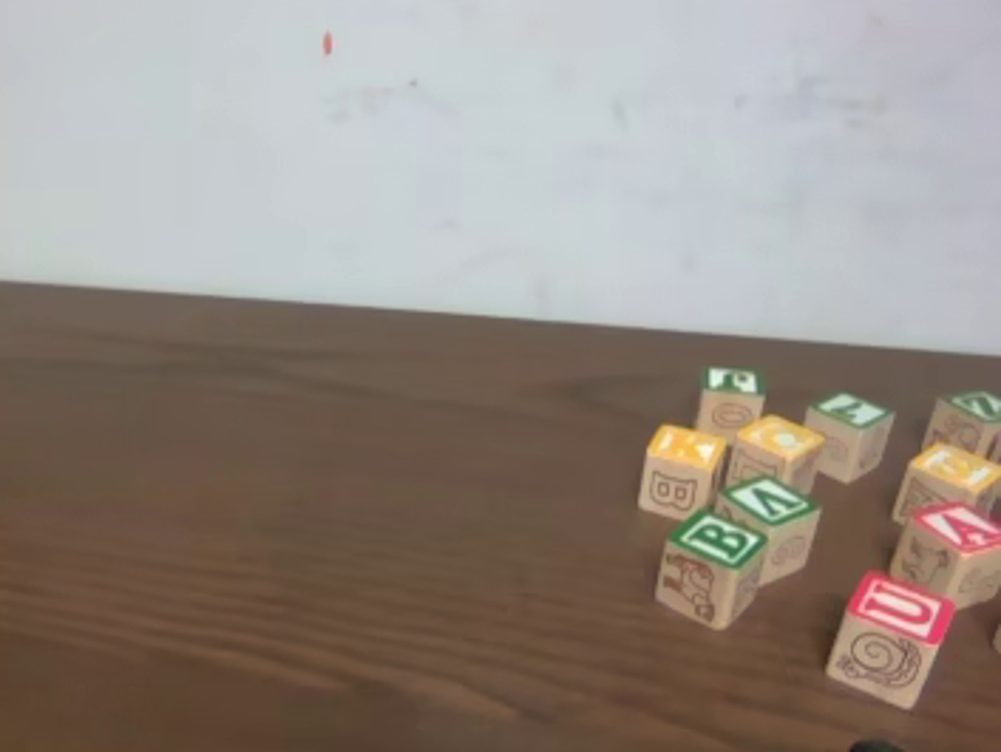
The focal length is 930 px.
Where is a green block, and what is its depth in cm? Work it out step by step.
Pixel: (707, 537)
Opposite edges: (685, 526), (752, 555)
Size in pixels = sqrt((752 - 685)**2 + (555 - 526)**2) = 73 px
Physical size ~ 2.7 cm
Distance from the camera = focal length * physical size / size in pixels = 930 * 2.7 / 73 = 34.4 cm
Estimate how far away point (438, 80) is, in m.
0.556
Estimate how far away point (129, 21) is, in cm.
58.0
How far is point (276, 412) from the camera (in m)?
0.511
